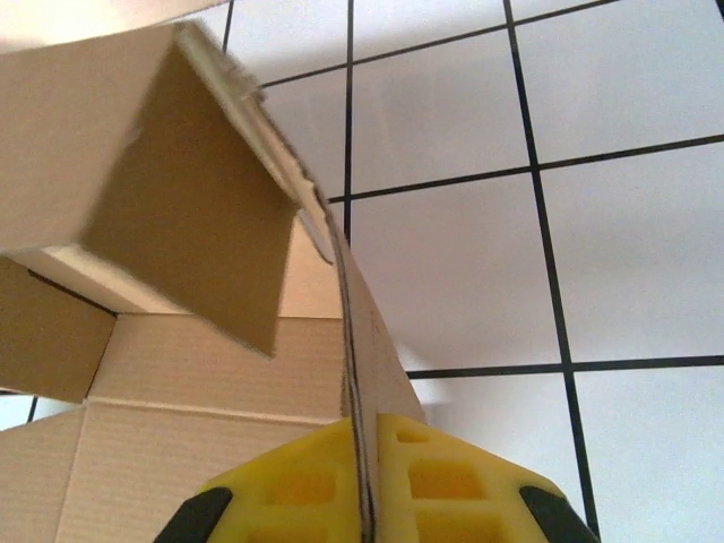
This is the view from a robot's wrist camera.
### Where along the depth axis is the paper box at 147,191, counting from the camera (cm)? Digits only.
7.5

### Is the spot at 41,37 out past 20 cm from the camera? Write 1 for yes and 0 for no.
1

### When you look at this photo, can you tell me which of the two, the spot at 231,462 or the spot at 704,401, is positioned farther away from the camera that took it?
spot at 231,462

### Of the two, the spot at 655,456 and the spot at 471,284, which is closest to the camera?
spot at 655,456

